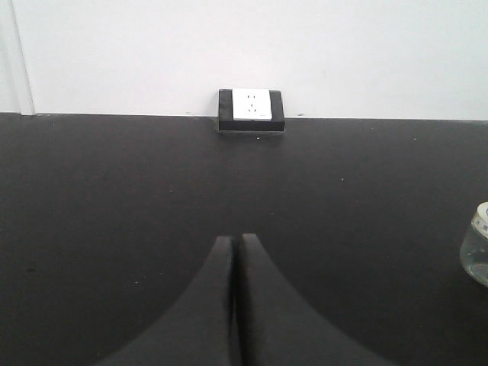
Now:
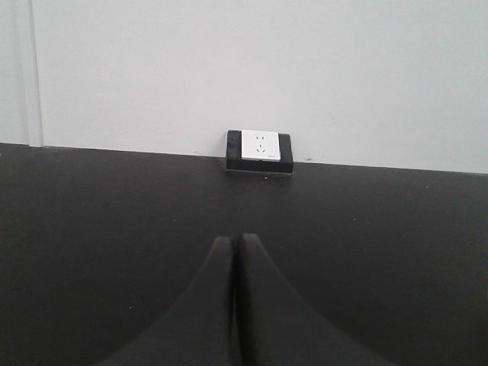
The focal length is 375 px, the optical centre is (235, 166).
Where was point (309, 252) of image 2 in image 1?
[299, 216]
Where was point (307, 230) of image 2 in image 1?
[298, 193]
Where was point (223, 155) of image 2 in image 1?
[215, 114]
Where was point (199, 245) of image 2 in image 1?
[196, 215]
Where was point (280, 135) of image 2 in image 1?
[272, 92]
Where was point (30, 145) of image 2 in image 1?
[22, 113]
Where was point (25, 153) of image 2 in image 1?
[18, 123]
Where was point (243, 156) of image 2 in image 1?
[235, 117]
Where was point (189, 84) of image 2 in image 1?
[176, 43]
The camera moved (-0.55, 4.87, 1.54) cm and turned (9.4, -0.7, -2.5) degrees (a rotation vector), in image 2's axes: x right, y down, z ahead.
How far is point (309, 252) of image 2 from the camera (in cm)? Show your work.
Match in image 1: (299, 216)
Lens distortion: small
Without the rotation = (299, 216) rotated by (-9.4, 0.7, 2.5) degrees = (302, 284)
Shift in y = 284 - 252 = 32 px
Pixels from centre = 284 - 166 = 118 px
Depth = (focal length · move down - pixels from centre · move ahead) / shift = (375 · 4.87 - 118 · 1.54) / 32 = (1826.25 - 181.72) / 32 = 1644.53 / 32 = 51.4 cm
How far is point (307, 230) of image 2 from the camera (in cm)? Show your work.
Match in image 1: (298, 193)
Lens distortion: small
Without the rotation = (298, 193) rotated by (-9.4, 0.7, 2.5) degrees = (302, 259)
Shift in y = 259 - 230 = 29 px
Pixels from centre = 259 - 166 = 93 px
Depth = (focal length · move down - pixels from centre · move ahead) / shift = (375 · 4.87 - 93 · 1.54) / 29 = (1826.25 - 143.22) / 29 = 1683.03 / 29 = 58.0 cm
